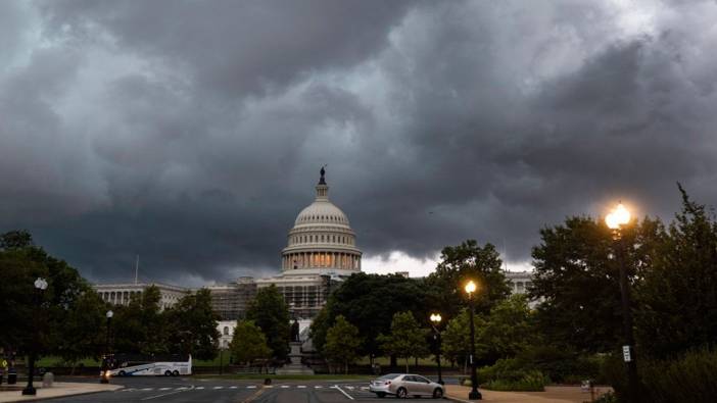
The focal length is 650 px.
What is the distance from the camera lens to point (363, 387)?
164 ft

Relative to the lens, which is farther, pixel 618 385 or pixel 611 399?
pixel 611 399

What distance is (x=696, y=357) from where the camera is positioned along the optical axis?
1600 cm

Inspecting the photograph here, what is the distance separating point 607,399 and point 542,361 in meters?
19.3

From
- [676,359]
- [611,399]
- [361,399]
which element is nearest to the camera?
[676,359]

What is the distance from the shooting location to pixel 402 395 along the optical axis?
3719cm

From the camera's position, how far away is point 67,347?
251 feet

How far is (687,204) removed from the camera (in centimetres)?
1995

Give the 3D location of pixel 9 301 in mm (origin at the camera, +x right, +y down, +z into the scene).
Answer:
(-25266, 7250, 46750)

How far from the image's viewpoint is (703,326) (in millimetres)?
18125

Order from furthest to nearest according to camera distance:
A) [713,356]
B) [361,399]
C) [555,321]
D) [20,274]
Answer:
[20,274]
[555,321]
[361,399]
[713,356]

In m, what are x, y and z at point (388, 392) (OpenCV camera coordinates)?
(1.71, 10.86, 36.69)

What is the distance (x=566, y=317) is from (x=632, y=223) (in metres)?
7.00

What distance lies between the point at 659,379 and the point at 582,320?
881 inches

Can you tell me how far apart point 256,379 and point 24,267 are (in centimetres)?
2644

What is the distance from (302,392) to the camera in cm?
4041

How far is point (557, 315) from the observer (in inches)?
1591

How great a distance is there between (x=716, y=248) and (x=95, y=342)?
73.8 meters

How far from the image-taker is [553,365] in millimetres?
41562

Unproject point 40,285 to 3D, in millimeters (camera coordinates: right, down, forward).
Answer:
(-18147, 4777, 36812)

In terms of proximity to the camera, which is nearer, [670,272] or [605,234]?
[670,272]

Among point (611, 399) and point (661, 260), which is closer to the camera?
point (661, 260)

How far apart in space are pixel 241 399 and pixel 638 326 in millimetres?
19515
